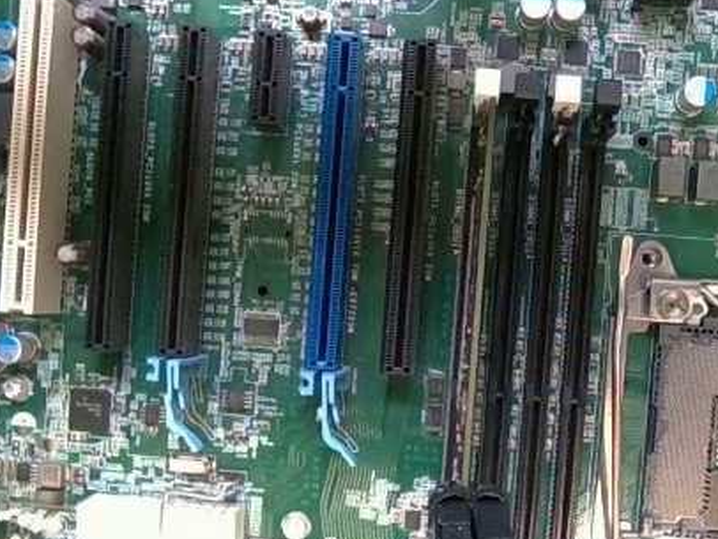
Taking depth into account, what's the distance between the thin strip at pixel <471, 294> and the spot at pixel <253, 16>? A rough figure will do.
99mm
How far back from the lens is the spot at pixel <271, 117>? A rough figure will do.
193mm
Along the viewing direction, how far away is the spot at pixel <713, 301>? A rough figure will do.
182mm
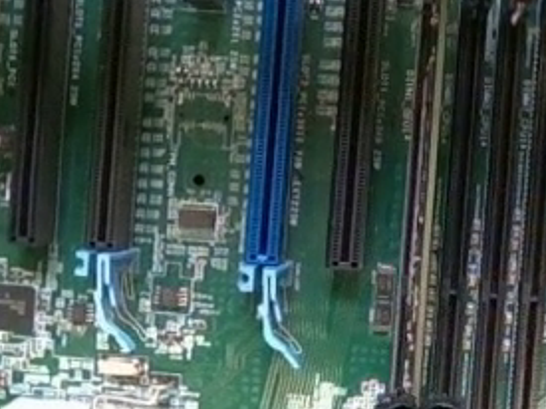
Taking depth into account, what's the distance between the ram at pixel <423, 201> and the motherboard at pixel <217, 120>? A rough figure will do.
58mm
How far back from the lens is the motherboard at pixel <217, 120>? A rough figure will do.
208mm
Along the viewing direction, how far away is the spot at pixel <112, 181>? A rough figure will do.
203mm
